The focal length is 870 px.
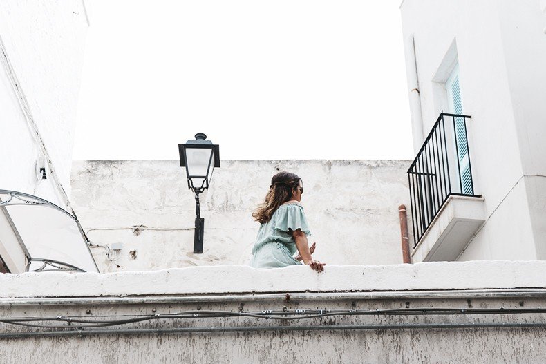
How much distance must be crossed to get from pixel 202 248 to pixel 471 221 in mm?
3946

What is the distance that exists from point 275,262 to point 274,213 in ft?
1.54

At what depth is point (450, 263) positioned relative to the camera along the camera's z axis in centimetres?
534

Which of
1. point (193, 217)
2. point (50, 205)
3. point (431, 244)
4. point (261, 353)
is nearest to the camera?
point (261, 353)

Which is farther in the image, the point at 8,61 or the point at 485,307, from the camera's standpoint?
the point at 8,61

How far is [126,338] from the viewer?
5.09 m

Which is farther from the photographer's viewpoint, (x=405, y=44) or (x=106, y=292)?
(x=405, y=44)

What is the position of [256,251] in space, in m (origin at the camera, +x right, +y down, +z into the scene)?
(-0.12, 0.50, 6.29)

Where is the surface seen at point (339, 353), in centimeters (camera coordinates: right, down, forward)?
(38, 100, 506)

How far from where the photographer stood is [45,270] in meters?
8.09

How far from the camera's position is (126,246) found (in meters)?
11.5

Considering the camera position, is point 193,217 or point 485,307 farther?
point 193,217

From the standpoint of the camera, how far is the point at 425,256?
959cm

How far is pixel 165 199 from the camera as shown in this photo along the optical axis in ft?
39.1

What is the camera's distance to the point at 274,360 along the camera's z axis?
502cm

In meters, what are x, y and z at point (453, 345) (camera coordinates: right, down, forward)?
(1.05, 0.95, 5.07)

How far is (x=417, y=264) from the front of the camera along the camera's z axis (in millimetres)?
5336

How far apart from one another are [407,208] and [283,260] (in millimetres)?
6071

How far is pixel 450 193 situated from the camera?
8.96 meters

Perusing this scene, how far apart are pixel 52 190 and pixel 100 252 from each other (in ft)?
5.10

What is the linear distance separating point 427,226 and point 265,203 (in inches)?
154

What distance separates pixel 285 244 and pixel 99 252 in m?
5.71

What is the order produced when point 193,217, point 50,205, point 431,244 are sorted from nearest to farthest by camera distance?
point 50,205, point 431,244, point 193,217
